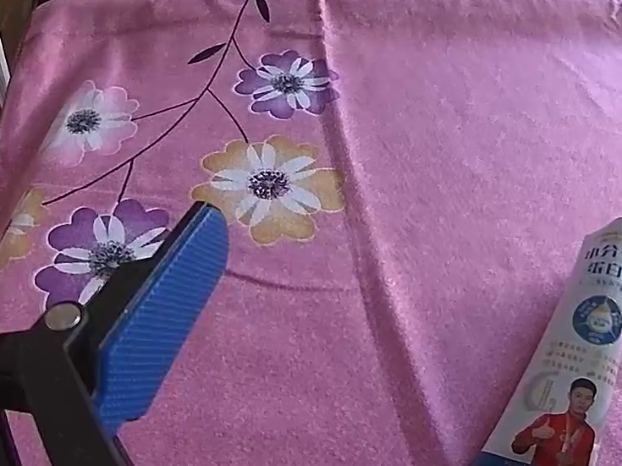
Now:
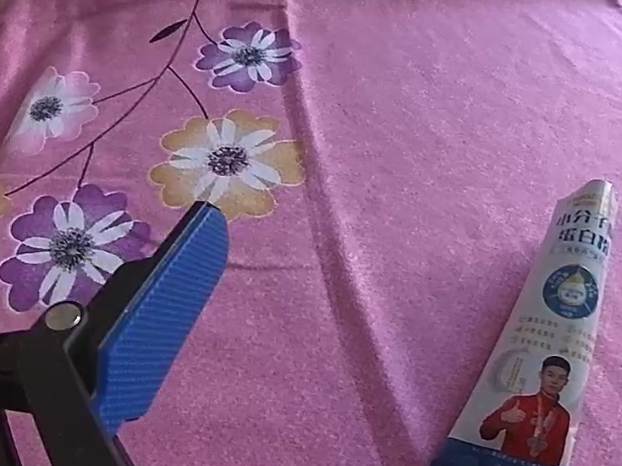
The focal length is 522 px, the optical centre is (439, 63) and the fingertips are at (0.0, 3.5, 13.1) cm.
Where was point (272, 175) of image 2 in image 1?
[312, 201]
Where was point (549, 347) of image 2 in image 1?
[577, 371]
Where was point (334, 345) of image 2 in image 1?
[374, 364]
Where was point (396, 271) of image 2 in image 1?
[433, 298]
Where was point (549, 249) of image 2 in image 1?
[578, 280]
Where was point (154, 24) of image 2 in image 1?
[194, 46]
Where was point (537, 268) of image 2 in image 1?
[566, 298]
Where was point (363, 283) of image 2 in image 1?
[402, 308]
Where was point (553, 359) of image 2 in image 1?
[580, 381]
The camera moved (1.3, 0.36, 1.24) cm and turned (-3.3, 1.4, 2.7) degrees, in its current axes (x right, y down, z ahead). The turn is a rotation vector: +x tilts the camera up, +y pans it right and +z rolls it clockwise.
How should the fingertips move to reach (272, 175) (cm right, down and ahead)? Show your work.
Same point in image 1: (312, 201)
Lens distortion: too large to triangulate
Estimated depth: about 21.8 cm
Right of the camera: about -7.4 cm
Down from the camera: about 4.9 cm
From the fingertips = (right, down, depth) - fingertips = (-7.4, 4.9, 21.8) - (0.0, 3.5, 13.1) = (-7.4, 1.4, 8.7) cm
If I closed now, would that point be between the fingertips? no
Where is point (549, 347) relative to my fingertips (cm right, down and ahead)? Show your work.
Same point in image 1: (577, 371)
Lens distortion: too large to triangulate
Estimated depth: about 14.0 cm
Right of the camera: about 3.4 cm
Down from the camera: about 8.7 cm
From the fingertips = (right, down, depth) - fingertips = (3.4, 8.7, 14.0) - (0.0, 3.5, 13.1) = (3.4, 5.2, 0.9) cm
If I closed now, would that point be between the fingertips? no
